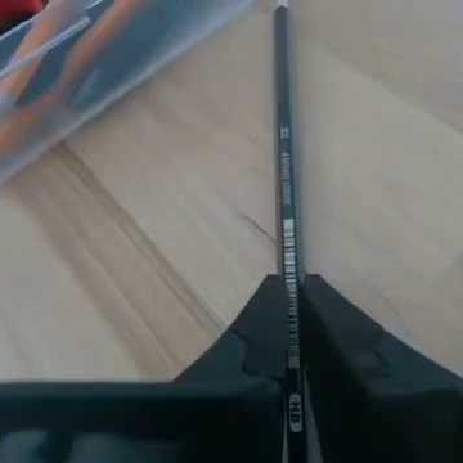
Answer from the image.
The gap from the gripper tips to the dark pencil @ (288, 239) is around 17 mm.
